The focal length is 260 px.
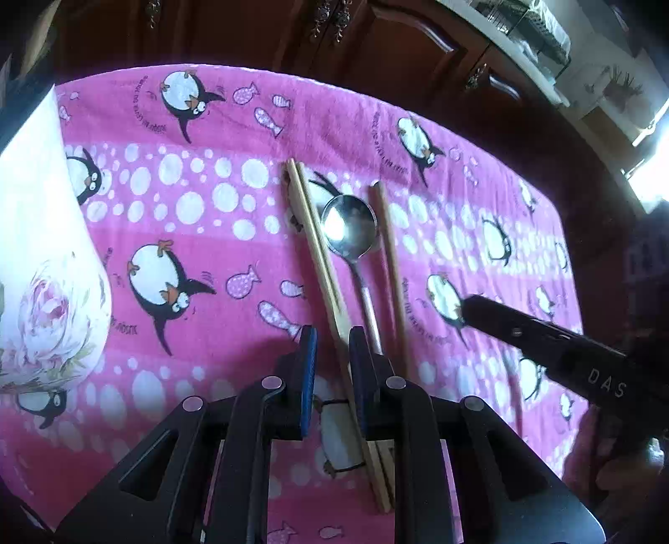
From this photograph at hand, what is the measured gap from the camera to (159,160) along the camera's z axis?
0.138 metres

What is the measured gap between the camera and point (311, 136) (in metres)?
0.171

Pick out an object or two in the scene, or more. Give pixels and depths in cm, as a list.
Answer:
- pink towel (200, 293): 12.1 cm
- spoon (349, 226): 16.4 cm

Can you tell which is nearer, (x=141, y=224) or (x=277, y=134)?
(x=141, y=224)

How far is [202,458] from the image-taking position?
5.1 centimetres

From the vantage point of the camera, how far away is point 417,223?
19.9cm

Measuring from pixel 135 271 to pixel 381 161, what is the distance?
18.9cm

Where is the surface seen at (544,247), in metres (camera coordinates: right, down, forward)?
(0.295, -0.036, 0.265)

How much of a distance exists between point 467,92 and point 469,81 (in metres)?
0.039

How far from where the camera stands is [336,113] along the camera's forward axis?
17.0 centimetres

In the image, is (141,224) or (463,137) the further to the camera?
(463,137)

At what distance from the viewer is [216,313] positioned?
0.395 ft

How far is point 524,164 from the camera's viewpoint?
0.698 metres

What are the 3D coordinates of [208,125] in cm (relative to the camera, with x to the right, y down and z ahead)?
(-8.7, -10.5, 14.5)

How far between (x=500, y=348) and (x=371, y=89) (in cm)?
66.1

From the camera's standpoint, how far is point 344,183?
7.24 inches

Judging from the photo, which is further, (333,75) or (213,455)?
(333,75)

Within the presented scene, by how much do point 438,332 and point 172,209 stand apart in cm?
19.2
